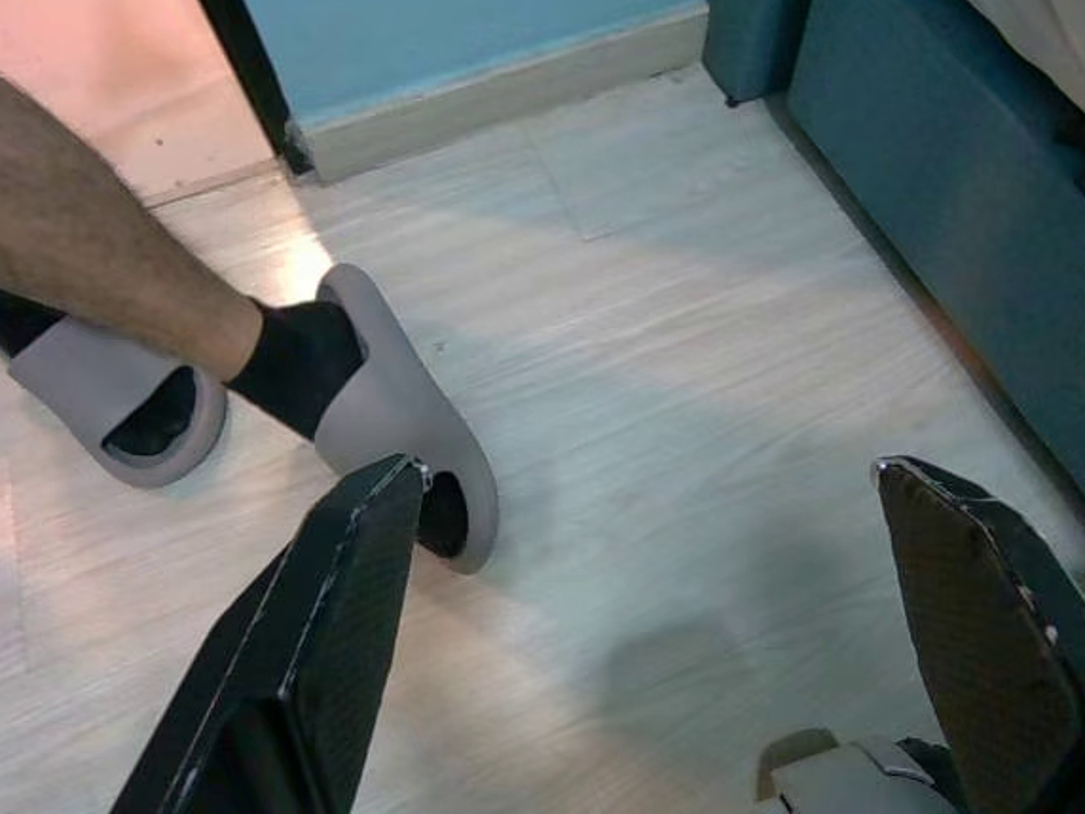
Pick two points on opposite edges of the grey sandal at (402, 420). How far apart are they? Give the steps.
Physical size ~ 9.3 cm
Edges: (332, 467), (443, 394)
Size in pixels = sqrt((443 - 332)**2 + (467 - 394)**2) = 133 px
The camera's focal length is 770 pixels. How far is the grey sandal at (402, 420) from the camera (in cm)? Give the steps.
Depth = focal length * physical size / size in pixels = 770 * 9.3 / 133 = 53.8 cm
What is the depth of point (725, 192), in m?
0.766
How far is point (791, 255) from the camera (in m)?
0.732
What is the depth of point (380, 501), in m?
0.094
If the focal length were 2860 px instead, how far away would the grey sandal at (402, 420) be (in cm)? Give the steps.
Depth = focal length * physical size / size in pixels = 2860 * 9.3 / 133 = 200.0 cm
